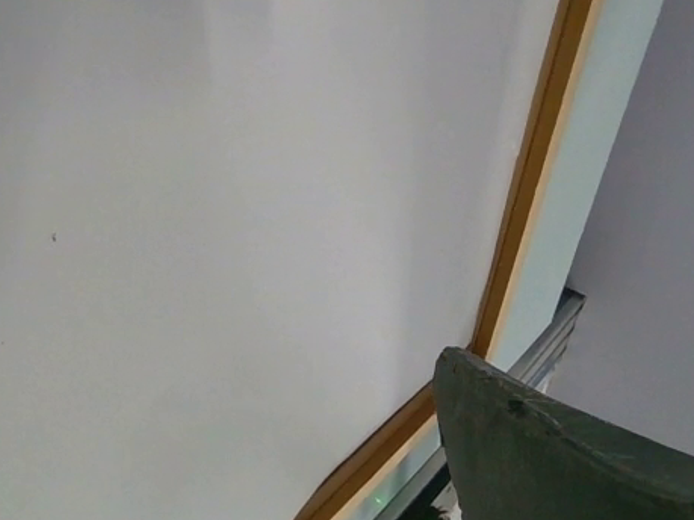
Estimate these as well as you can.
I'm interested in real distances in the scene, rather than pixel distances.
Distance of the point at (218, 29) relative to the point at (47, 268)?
It's about 67 mm.
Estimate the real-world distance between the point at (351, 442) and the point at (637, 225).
Roughly 404 mm.
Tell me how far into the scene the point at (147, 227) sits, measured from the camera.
153 mm, roughly.
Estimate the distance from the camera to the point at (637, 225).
About 621 mm.
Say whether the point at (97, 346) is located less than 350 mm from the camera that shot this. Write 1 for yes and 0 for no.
1
